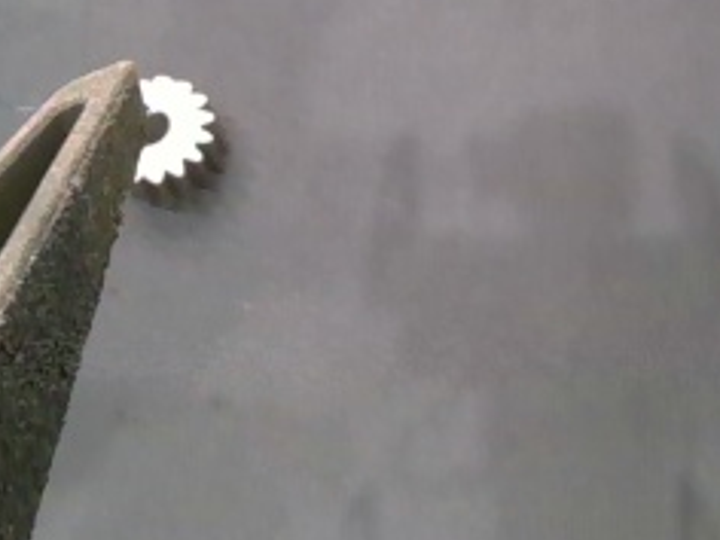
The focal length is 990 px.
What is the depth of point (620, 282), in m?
0.349
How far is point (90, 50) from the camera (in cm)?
40.2
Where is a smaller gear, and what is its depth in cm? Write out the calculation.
Pixel: (181, 157)
Endpoints: (177, 201), (185, 82)
Apparent span = √((185 - 177)² + (201 - 82)²) = 119 px
Actual span ≈ 4.4 cm
Distance from the camera = focal length · actual span / apparent span = 990 · 4.4 / 119 = 36.6 cm
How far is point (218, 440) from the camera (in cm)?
33.3
